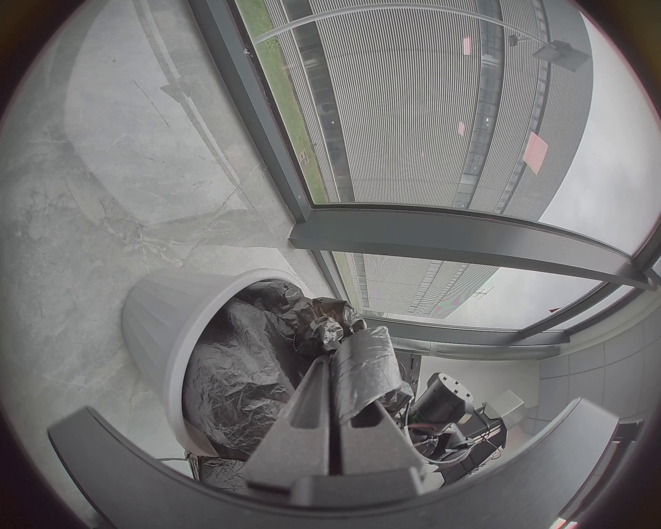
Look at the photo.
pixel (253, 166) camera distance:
15.2 inches.
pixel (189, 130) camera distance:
8.4 inches.
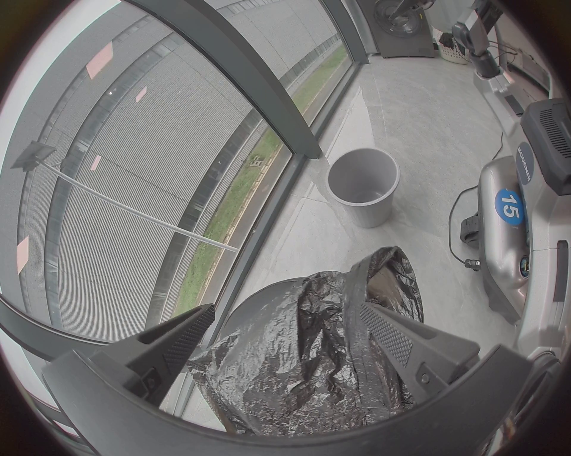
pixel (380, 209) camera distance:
16.2 inches.
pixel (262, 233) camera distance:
30.9 inches.
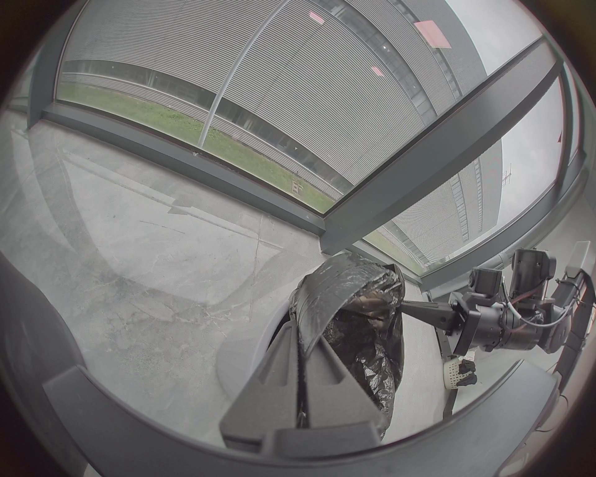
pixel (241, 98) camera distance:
12.3 inches.
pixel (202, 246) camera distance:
13.0 inches.
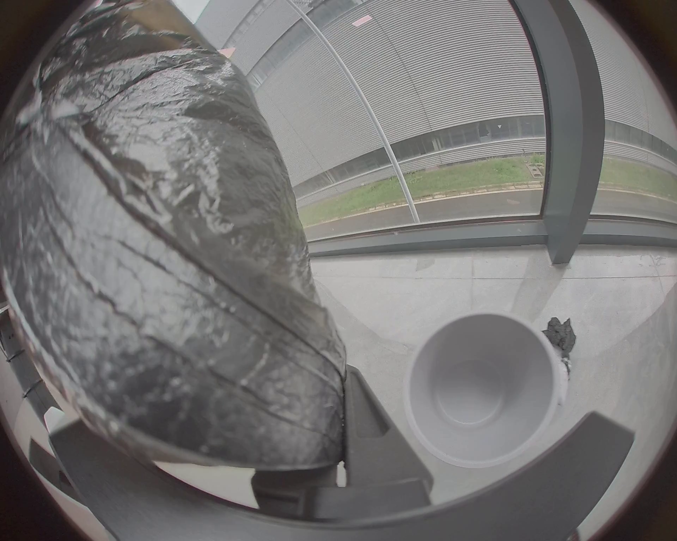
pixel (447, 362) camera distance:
13.0 inches.
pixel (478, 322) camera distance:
9.6 inches.
